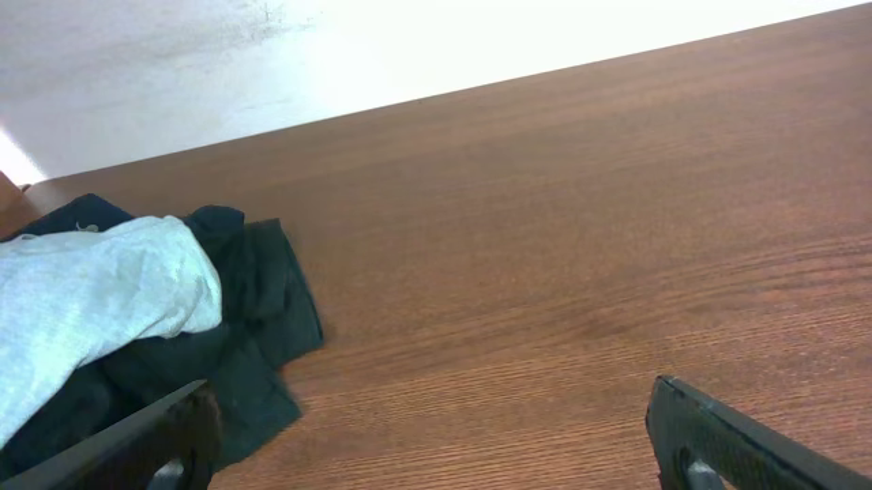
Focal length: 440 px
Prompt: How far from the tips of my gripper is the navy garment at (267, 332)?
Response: 24.9 cm

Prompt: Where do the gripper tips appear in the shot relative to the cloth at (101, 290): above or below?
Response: below

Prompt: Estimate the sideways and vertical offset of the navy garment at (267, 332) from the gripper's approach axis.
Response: left: 12.0 cm, then down: 12.0 cm

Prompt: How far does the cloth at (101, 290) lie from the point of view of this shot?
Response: 26.3 cm

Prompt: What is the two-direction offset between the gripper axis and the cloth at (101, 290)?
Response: left: 20.2 cm, then down: 6.8 cm

